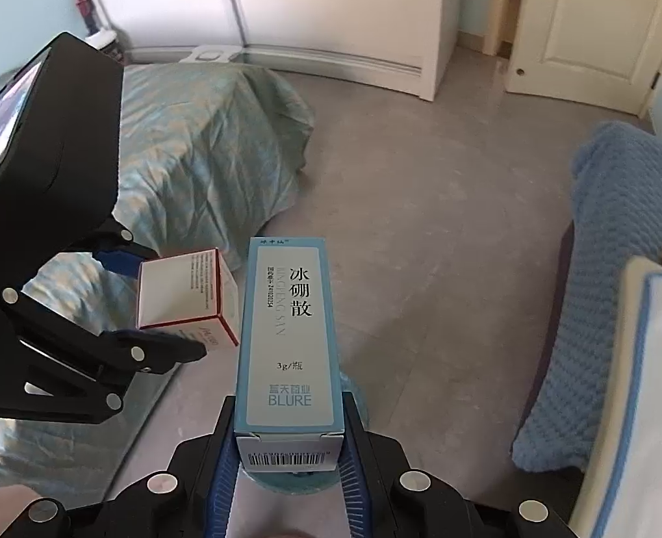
Looking at this photo, is the small red-edged white box at (186, 299) or the tall blue box at (288, 334) farther from where the picture was taken? The small red-edged white box is deeper.
Looking at this photo, would you say the surface at (112, 364) is nearer to the camera than the surface at (138, 23)? True or false? True
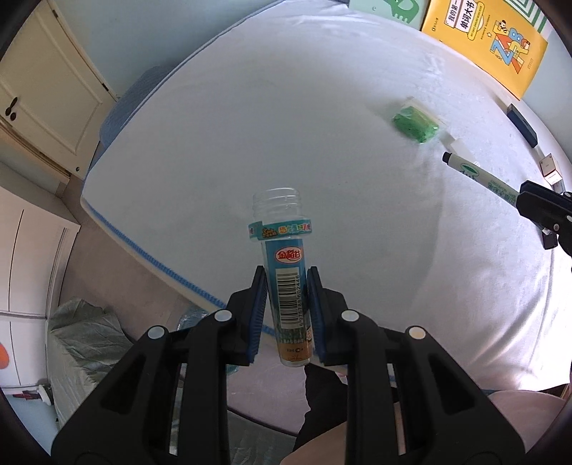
Looking at this photo, is the surface at (355, 210) or the surface at (288, 261) farther from where the picture was taken? The surface at (355, 210) is deeper.
Looking at this photo, would you say the surface at (168, 313) is nearer to the camera than the surface at (353, 101)? True or false? False
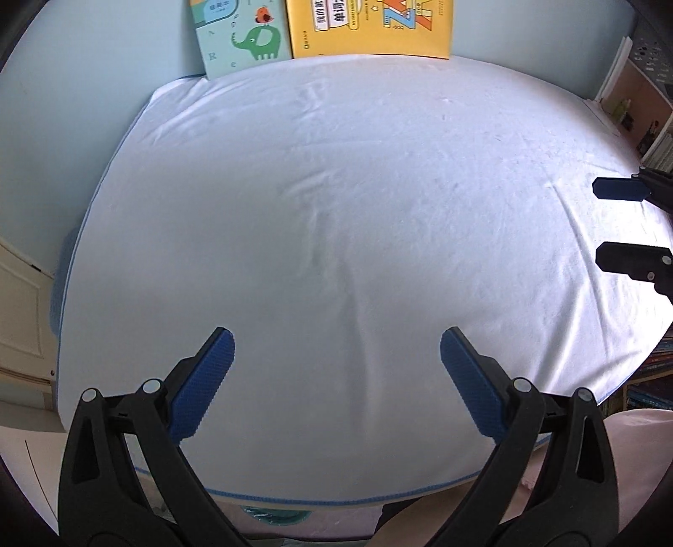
Looking at this photo, is the surface at (408, 119) or the white bed at (336, 219) farther from where the picture was taken? The surface at (408, 119) is deeper.
Looking at this photo, would you say the surface at (294, 113) is nearer to the camera than the surface at (262, 68)? True or false? True
